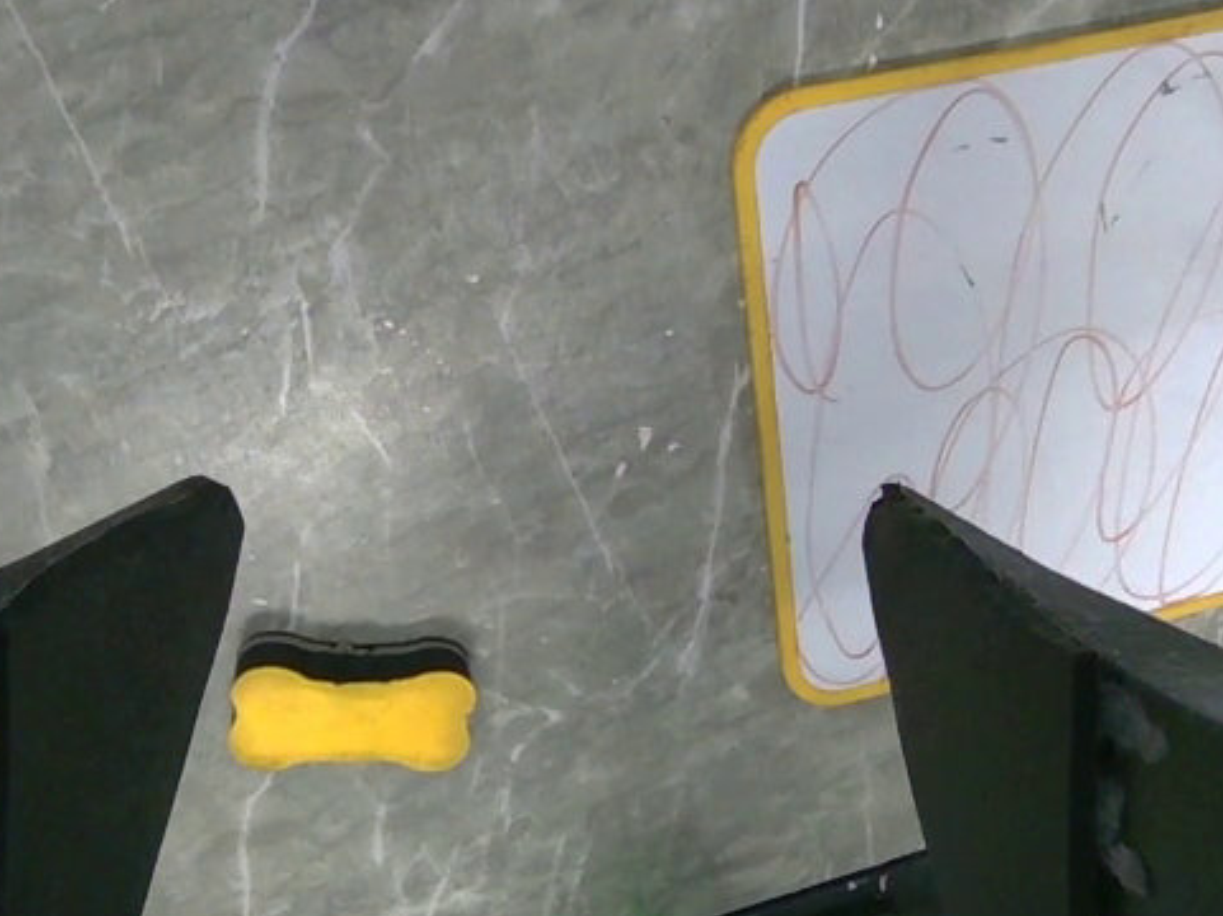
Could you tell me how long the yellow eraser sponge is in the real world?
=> ~7.2 cm
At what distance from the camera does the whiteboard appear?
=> ~34.1 cm
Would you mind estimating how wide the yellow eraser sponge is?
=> ~3.6 cm
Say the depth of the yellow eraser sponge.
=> ~32.8 cm
